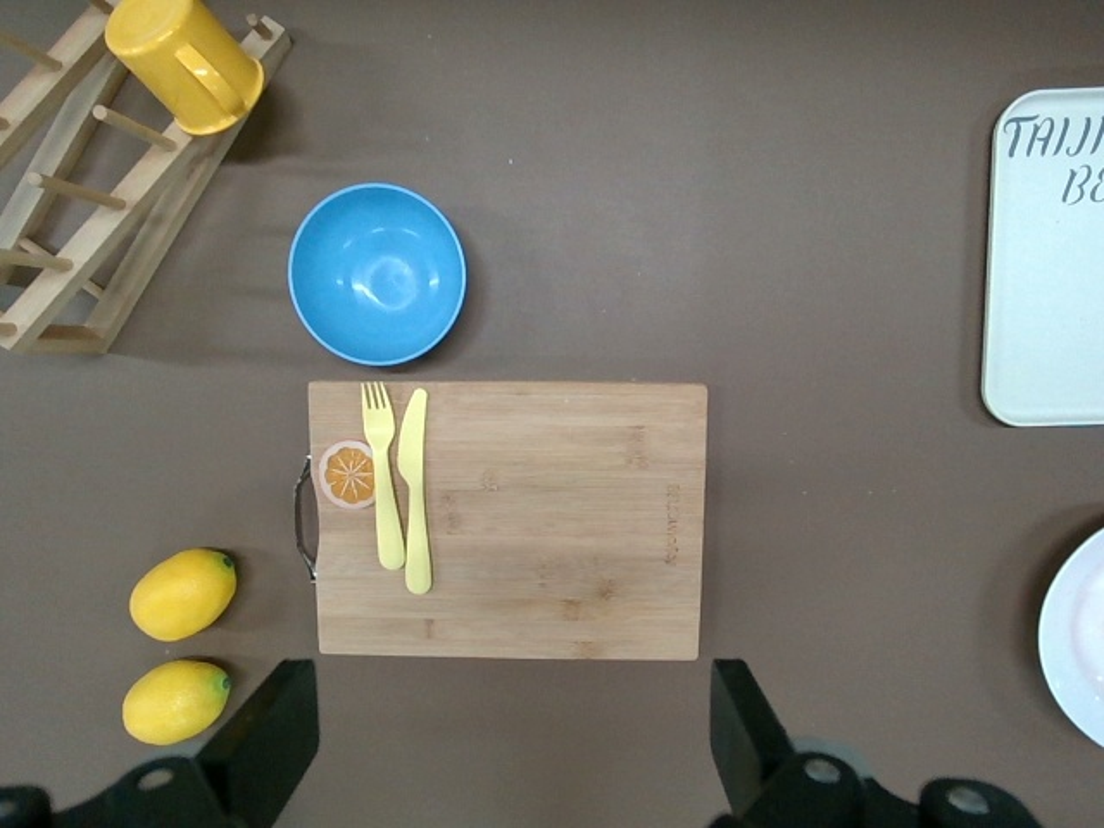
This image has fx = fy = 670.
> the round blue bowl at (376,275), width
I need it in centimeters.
Somewhere near 13.6 centimeters.
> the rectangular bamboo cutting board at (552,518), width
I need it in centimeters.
Somewhere near 32.3 centimeters.
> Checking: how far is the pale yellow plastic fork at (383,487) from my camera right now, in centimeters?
The pale yellow plastic fork at (383,487) sits about 55.2 centimeters away.
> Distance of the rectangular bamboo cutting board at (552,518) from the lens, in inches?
That's 22.0 inches.
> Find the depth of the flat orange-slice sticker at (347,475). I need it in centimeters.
Maybe 55.5 centimeters.
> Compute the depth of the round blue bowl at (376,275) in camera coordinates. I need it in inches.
Somewhere near 21.2 inches.
